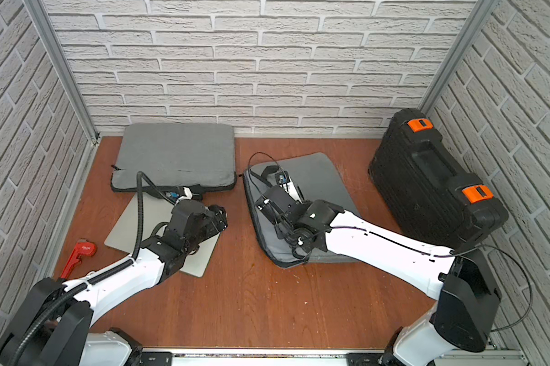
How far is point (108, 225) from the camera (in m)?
0.994
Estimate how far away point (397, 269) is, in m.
0.492
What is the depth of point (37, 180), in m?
0.926
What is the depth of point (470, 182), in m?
0.751
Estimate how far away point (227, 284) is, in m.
0.888
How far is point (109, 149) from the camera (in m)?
1.203
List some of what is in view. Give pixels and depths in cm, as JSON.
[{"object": "black plastic tool case", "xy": [427, 193], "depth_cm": 84.8}]
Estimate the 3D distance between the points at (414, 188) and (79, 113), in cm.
107.7
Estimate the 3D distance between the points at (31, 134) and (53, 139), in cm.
11.2
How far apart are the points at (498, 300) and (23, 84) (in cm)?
108.2
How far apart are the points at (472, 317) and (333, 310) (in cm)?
45.5
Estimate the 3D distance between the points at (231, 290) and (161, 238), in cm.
30.2
